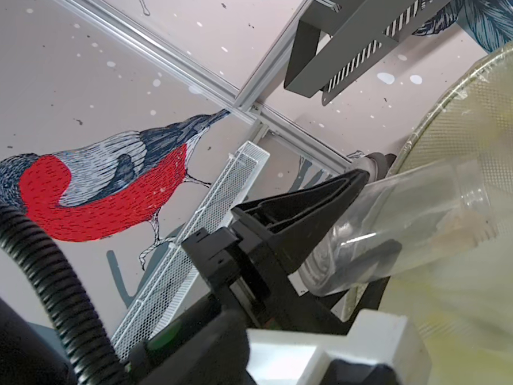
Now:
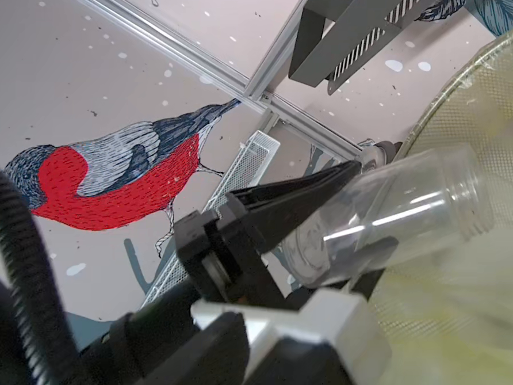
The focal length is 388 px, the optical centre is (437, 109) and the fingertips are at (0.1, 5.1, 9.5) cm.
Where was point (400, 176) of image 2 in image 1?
[411, 186]
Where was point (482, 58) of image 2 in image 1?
[477, 71]
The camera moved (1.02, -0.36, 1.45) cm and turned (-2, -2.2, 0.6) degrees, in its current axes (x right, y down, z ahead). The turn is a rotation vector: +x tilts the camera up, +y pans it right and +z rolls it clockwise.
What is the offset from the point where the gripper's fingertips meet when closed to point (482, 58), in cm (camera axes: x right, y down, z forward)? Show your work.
Same point in image 1: (477, 71)
Lens distortion: small
Without the rotation = (477, 71) rotated by (2, 2.2, -0.6) degrees = (492, 57)
Shift in x = 492 - 482 = 10 px
Pixels from centre = 492 - 437 = 55 px
Depth = (focal length * move right - pixels from centre * move ahead) / shift = (388 * 1.02 - 55 * 1.45) / 10 = (395.76 - 79.75) / 10 = 316.01 / 10 = 31.6 cm
Right of the camera ≈ 3.7 cm
Down from the camera ≈ -3.9 cm
From the fingertips = (right, down, depth) - fingertips = (3.7, -3.9, 31.6) - (0.1, 5.1, 9.5) = (3.6, -9.0, 22.1) cm
Between the fingers? no
